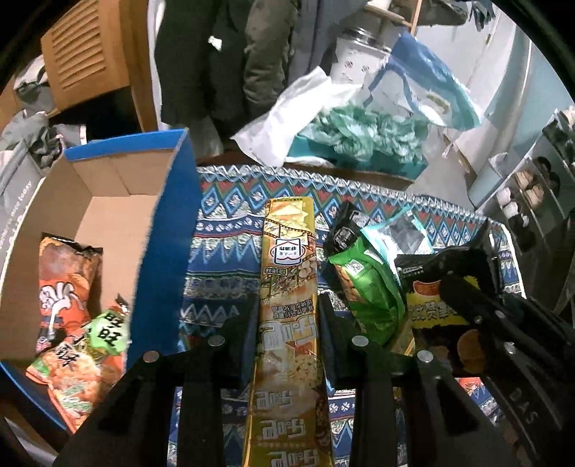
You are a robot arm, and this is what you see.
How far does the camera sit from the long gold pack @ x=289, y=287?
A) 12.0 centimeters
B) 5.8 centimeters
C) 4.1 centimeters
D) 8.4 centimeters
A
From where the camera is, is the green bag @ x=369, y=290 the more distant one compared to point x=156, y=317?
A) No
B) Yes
B
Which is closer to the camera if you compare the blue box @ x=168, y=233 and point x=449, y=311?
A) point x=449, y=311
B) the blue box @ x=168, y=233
A
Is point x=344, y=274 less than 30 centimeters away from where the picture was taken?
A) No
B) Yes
B
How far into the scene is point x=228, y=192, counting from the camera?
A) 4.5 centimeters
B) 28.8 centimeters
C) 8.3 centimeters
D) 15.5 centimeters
B
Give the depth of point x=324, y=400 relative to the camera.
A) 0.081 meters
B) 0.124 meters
A
